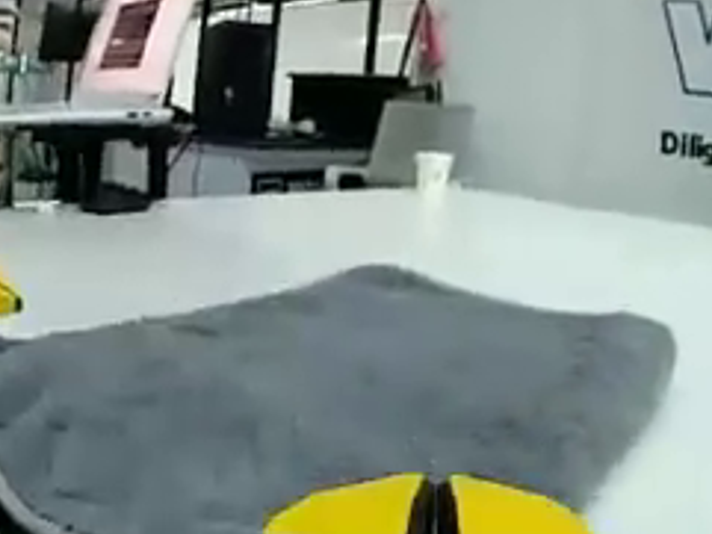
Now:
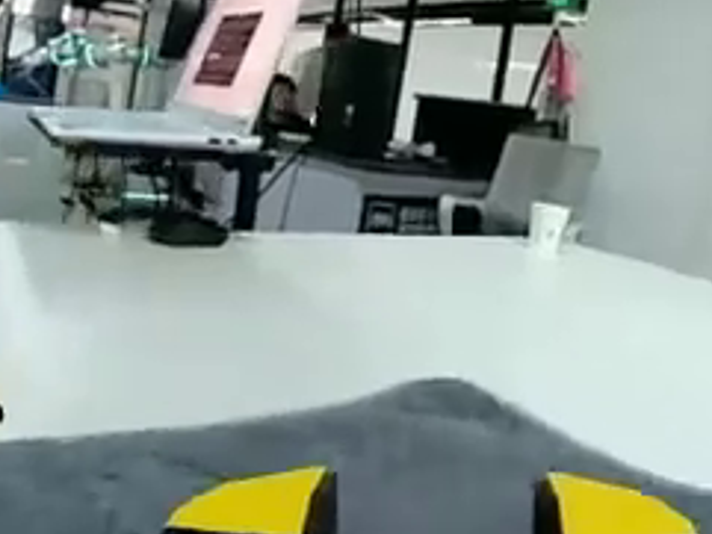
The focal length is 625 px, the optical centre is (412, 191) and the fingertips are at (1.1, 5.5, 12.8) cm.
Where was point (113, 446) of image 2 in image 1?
[126, 331]
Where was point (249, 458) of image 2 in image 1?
[236, 327]
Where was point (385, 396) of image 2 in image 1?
[331, 279]
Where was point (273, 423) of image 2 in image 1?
[246, 302]
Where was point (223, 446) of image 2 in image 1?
[215, 317]
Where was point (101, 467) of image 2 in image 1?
[124, 343]
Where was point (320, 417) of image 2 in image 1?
[282, 296]
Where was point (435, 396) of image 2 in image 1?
[371, 275]
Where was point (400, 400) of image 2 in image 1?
[345, 279]
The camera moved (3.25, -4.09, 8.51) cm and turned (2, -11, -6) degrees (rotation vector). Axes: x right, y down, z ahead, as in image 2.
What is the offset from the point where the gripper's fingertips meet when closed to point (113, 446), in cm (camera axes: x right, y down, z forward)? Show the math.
Same point in image 1: (126, 331)
Lens distortion: too large to triangulate
Estimated depth ≈ 25.0 cm
Right of the camera ≈ -13.9 cm
Down from the camera ≈ 11.9 cm
Offset = (right, down, depth) - fingertips = (-13.9, 11.9, 25.0) - (1.1, 5.5, 12.8) = (-15.0, 6.4, 12.2) cm
Would closing now pinch that exact spot? no
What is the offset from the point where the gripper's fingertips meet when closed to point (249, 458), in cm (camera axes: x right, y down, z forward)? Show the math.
Same point in image 1: (236, 327)
Lens distortion: too large to triangulate
Estimated depth ≈ 27.3 cm
Right of the camera ≈ -7.8 cm
Down from the camera ≈ 12.8 cm
Offset = (right, down, depth) - fingertips = (-7.8, 12.8, 27.3) - (1.1, 5.5, 12.8) = (-8.9, 7.3, 14.5) cm
Would closing now pinch that exact spot? no
